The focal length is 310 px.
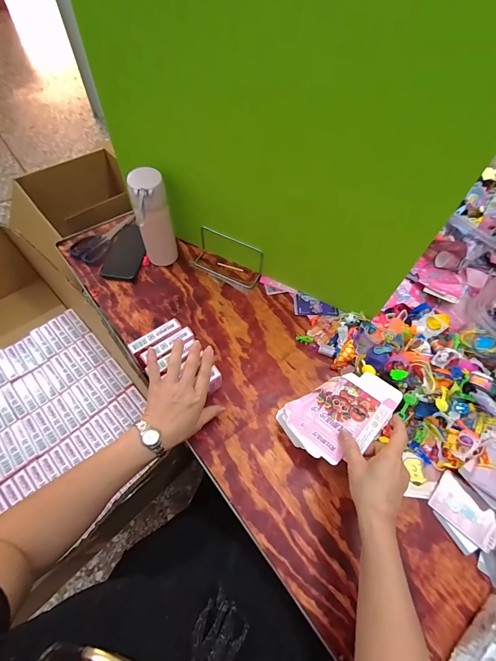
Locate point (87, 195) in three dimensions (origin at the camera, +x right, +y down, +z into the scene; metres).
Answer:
(-0.564, -0.475, 1.075)

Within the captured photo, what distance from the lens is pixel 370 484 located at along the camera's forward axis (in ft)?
1.26

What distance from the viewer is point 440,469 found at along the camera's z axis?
0.49 metres

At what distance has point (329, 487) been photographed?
476 millimetres

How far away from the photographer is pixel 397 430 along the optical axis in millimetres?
423

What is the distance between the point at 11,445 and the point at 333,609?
2.039 feet

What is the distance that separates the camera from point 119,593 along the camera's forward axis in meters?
0.41

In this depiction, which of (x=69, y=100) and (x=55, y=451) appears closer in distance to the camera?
(x=55, y=451)

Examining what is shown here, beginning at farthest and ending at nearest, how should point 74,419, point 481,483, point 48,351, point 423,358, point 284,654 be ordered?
point 48,351, point 74,419, point 423,358, point 481,483, point 284,654

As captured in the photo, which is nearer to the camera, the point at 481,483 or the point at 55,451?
the point at 481,483

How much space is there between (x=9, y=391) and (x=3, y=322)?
329mm

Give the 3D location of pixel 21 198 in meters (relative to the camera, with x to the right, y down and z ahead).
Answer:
(-0.679, -0.398, 0.918)

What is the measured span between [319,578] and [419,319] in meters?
0.47

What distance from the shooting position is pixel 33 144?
1.92m

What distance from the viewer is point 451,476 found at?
1.592 ft

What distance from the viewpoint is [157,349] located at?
1.673 feet

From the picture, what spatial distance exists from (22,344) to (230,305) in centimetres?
49.6

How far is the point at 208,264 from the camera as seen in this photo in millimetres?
704

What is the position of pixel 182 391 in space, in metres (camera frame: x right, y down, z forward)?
(-0.093, 0.087, 0.438)

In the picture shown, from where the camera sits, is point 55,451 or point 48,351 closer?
point 55,451

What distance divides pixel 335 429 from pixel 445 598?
0.25 metres

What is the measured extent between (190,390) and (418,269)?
22.81 inches

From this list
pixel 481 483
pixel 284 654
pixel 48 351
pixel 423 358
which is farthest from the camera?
pixel 48 351
